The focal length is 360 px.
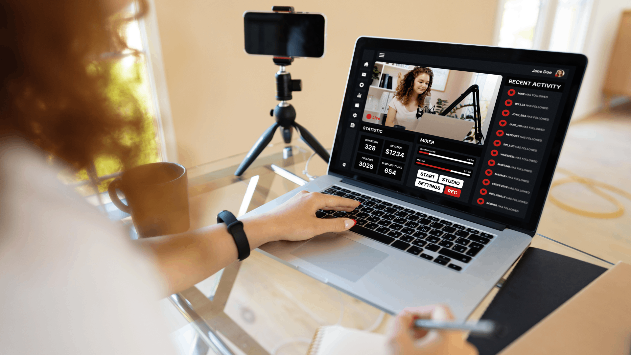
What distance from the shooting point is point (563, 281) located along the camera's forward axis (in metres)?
0.53

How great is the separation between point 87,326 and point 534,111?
0.69 m

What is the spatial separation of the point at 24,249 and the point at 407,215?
0.57 meters

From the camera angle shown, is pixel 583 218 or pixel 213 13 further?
pixel 583 218

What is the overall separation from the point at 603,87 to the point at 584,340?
4.88 m

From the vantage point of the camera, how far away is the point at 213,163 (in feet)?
3.49

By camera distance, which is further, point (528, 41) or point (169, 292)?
point (528, 41)

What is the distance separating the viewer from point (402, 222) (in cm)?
67

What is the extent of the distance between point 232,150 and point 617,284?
56.7 inches

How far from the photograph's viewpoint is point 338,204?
688 mm

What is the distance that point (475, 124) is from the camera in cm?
67

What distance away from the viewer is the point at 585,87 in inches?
145

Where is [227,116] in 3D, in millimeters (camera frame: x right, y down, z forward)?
(-388, -268, 1596)

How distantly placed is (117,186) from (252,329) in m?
0.41

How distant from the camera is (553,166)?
1.98 ft

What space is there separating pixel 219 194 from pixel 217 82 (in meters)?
0.78

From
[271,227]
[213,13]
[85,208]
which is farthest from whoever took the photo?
[213,13]

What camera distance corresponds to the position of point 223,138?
63.1 inches

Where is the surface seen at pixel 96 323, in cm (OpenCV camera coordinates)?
(-20, 13, 32)

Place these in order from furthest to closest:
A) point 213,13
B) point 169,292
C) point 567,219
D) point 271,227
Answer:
point 567,219 → point 213,13 → point 271,227 → point 169,292

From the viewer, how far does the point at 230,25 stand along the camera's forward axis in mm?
1470

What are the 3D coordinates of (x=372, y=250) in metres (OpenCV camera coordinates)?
(0.09, 0.12, 0.59)

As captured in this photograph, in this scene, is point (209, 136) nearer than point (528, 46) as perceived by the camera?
Yes
